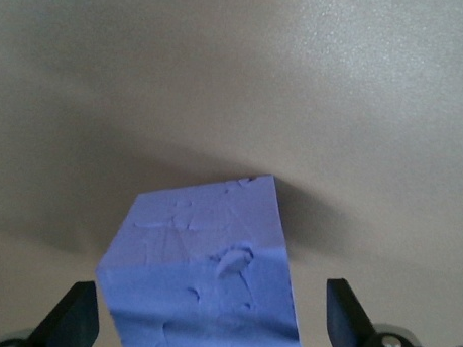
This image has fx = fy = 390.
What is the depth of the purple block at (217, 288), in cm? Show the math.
Actual size ~ 5.8 cm
Opposite edges: (108, 306), (288, 277)
Size in the image = sqrt((288 - 108)**2 + (306 - 277)**2) = 182 px
Distance from the camera = focal length * actual size / size in the image = 390 * 5.8 / 182 = 12.4 cm
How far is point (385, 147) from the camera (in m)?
0.170
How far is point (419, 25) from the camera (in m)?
0.155
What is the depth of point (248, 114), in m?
0.167
